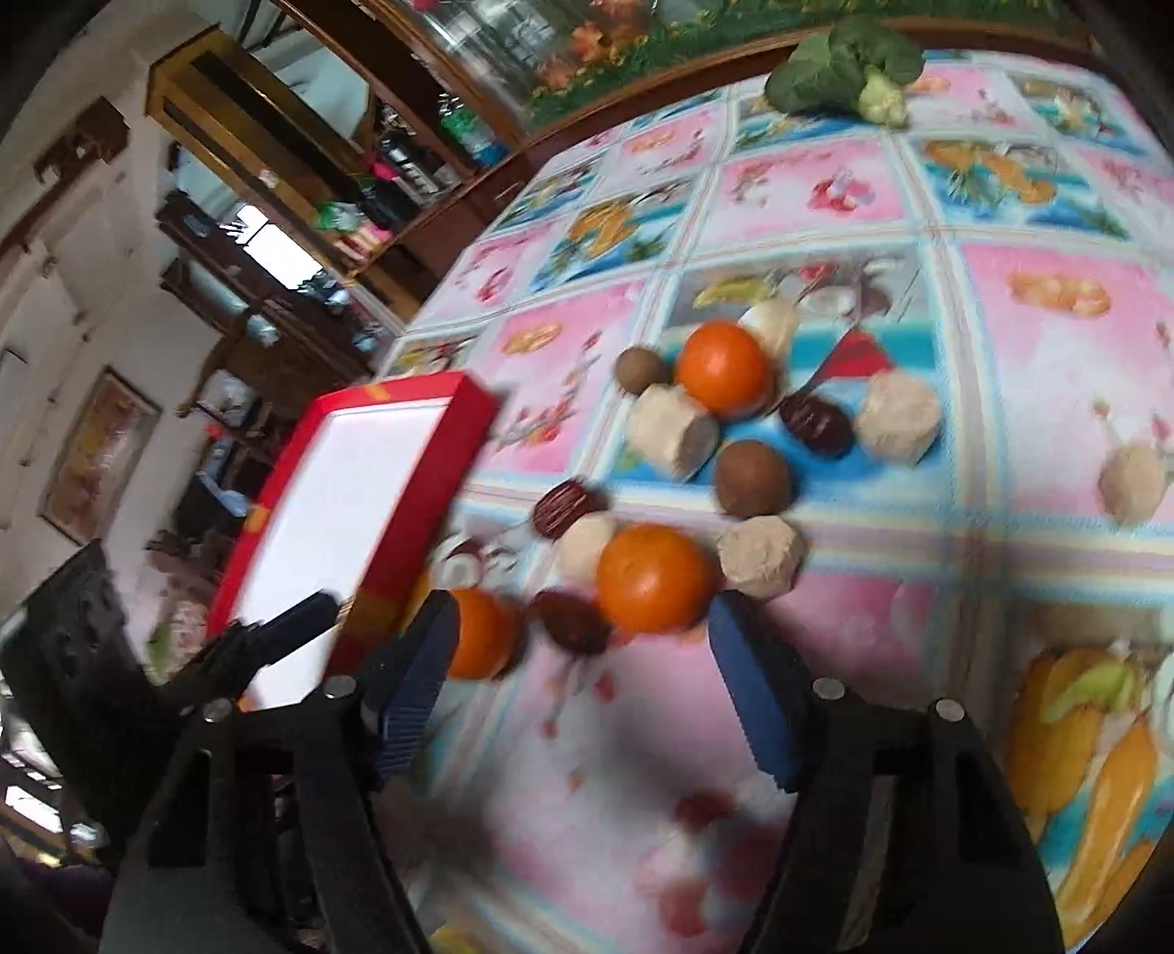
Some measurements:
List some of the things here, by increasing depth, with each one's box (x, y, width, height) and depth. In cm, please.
- beige cylindrical snack: [854, 371, 88, 94]; 10.1 cm
- beige cylindrical snack: [718, 516, 88, 84]; 11.2 cm
- brown round nut: [713, 440, 80, 80]; 11.9 cm
- brown round nut: [529, 589, 82, 67]; 13.4 cm
- beige cylindrical snack: [627, 385, 93, 96]; 13.8 cm
- beige cylindrical snack: [555, 512, 61, 75]; 14.7 cm
- brown round nut: [531, 478, 76, 63]; 16.2 cm
- beige cylindrical snack: [738, 297, 62, 66]; 16.6 cm
- brown round nut: [613, 346, 59, 50]; 17.5 cm
- red and white box: [208, 372, 290, 335]; 28.0 cm

